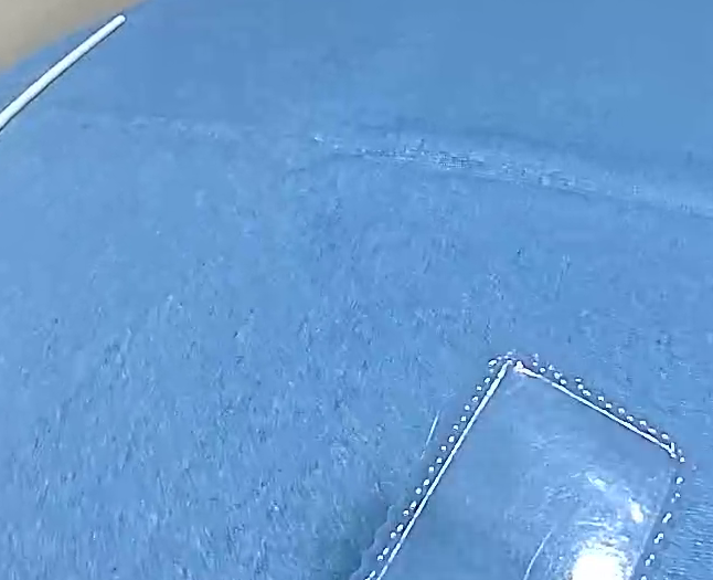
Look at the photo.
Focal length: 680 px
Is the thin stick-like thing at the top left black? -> No, it's white.
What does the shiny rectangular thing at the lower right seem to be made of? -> Plastic, by the look of it.
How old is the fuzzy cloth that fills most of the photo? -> The photo can't show how old the cloth is.
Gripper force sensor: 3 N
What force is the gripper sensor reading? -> 3 N
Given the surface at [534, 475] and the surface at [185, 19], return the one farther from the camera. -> the surface at [185, 19]
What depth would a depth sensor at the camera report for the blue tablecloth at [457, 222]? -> roughly 27.1 centimetres
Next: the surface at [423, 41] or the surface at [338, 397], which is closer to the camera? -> the surface at [338, 397]
